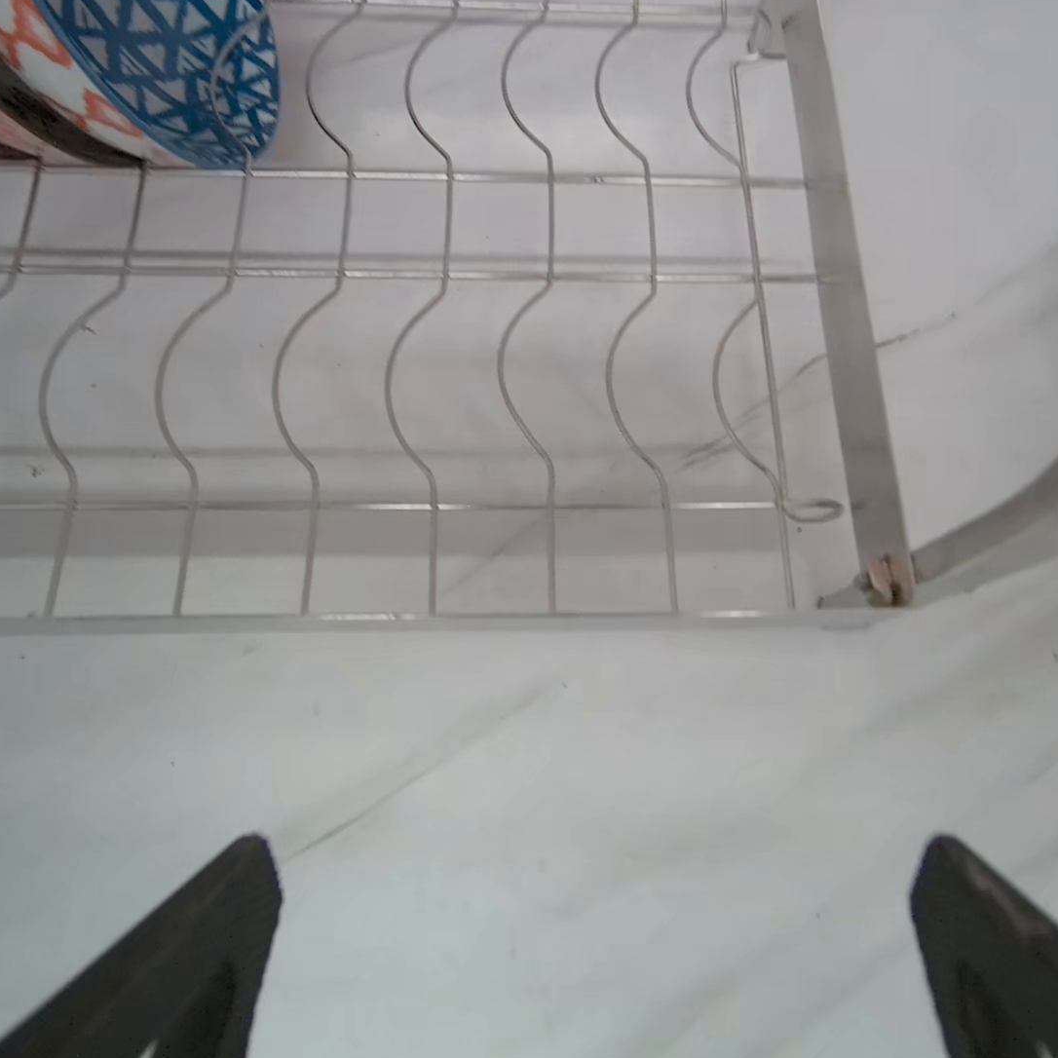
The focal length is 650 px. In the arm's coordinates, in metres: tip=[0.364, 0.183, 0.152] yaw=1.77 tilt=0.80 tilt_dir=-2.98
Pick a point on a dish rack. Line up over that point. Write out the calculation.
Dish rack: at (274, 318)
Where the gripper would land: (580, 807)
Offset right in the picture ≈ -0.124 m
Offset up in the picture ≈ 0.166 m
Picture right, in the arm's axes = (cos(yaw), sin(yaw)) = (cos(1.77), sin(1.77)) = (-0.198, 0.980)
Picture up, in the arm's axes = (-sin(yaw), cos(yaw)) = (-0.980, -0.198)
Move = offset right × picture right + offset up × picture up = -0.124 × (-0.198, 0.980) + 0.166 × (-0.980, -0.198) = (-0.138, -0.154) m
Goal = tip + move = (0.364, 0.183) + (-0.138, -0.154) = (0.226, 0.029) m
Length of the move = √((-0.138)² + (-0.154)²) = 0.207 m
Already lined up (within 0.02 m)? 0.207 ≥ 0.02, so no
